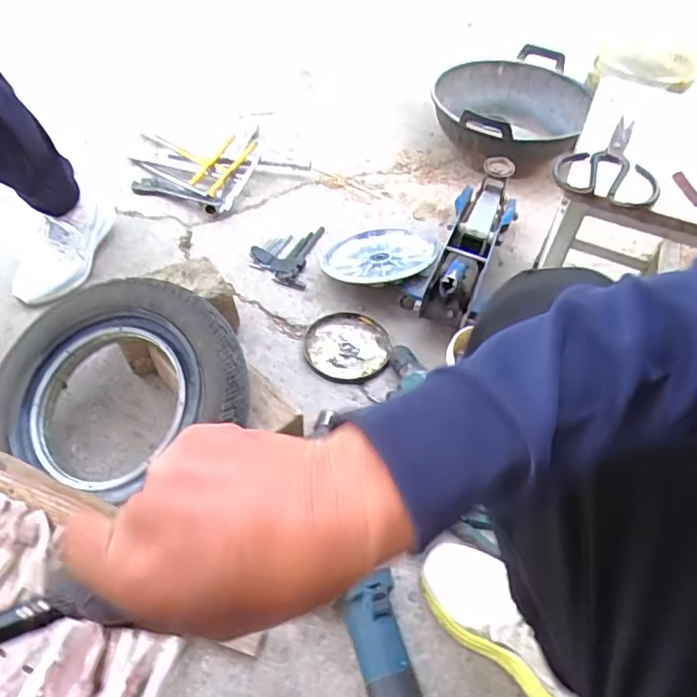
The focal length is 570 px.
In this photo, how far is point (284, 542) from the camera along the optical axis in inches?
8.62

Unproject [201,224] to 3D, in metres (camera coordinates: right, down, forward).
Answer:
(-0.292, -0.246, 1.121)

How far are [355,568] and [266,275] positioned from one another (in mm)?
861

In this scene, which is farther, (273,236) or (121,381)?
(273,236)

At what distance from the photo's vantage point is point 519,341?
0.288 meters

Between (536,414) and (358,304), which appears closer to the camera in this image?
(536,414)

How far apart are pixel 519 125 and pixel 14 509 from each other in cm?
133.2

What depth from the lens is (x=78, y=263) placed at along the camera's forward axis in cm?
98.6

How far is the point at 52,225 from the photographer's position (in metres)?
0.949

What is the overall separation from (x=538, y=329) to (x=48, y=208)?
0.869 metres

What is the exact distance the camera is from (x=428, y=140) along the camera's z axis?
1.303 meters

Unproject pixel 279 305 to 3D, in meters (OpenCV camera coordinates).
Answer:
(-0.122, -0.075, 1.003)

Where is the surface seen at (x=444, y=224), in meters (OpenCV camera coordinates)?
(0.196, -0.253, 1.155)

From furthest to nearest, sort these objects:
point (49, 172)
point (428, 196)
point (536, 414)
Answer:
1. point (428, 196)
2. point (49, 172)
3. point (536, 414)

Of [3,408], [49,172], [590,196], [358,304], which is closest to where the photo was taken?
[590,196]

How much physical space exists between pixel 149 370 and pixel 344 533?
2.398ft

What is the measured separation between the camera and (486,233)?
1.000 metres

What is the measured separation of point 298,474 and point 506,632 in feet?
1.595

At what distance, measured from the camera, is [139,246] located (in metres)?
1.069

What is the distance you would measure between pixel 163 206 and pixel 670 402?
105.5cm

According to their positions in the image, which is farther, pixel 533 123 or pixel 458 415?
pixel 533 123

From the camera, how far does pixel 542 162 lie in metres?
1.243

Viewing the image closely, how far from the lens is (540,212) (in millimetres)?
1180
